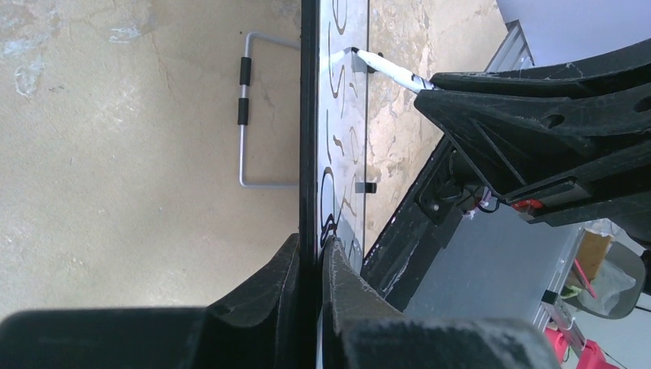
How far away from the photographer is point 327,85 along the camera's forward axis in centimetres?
12.5

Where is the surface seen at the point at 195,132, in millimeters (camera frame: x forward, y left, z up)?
(318, 121, 48)

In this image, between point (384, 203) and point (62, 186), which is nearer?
point (62, 186)

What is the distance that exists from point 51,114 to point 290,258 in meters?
0.258

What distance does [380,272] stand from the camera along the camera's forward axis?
0.464 metres

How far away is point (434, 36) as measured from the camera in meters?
0.491

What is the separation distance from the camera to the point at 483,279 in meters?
0.610

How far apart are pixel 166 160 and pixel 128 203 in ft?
0.157

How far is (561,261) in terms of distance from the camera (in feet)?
2.603

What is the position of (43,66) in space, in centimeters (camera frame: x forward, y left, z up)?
(25.5, 20.9, 8.8)

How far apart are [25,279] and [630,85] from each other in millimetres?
395

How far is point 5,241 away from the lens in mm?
252

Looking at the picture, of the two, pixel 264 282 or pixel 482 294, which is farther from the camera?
pixel 482 294

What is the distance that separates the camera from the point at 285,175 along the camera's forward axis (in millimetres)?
374

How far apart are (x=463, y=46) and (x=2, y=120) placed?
0.560 m

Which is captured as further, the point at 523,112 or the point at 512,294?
the point at 512,294

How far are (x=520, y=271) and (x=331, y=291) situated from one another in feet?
2.415

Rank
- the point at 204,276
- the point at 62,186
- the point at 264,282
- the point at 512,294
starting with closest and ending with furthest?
the point at 264,282 < the point at 62,186 < the point at 204,276 < the point at 512,294

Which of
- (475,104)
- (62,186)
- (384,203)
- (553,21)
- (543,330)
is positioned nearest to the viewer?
(475,104)

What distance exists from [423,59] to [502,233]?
0.366 meters

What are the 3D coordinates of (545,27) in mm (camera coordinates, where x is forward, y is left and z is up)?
(584, -387, 276)

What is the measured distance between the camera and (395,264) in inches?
18.76

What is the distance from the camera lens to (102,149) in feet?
0.916
